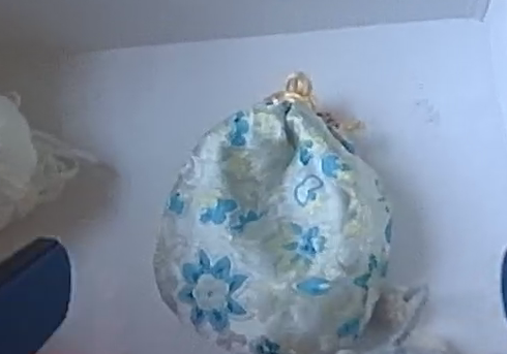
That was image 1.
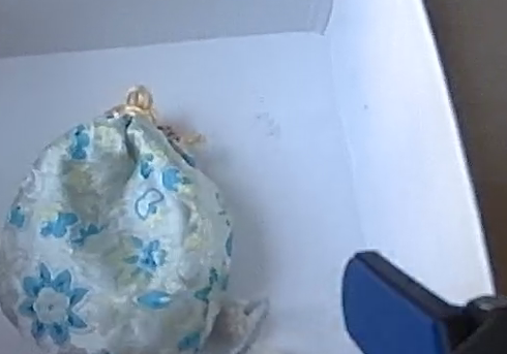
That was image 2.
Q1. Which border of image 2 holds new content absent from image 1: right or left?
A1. right

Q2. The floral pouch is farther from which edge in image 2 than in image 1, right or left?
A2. right

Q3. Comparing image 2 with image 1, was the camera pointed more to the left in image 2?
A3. no

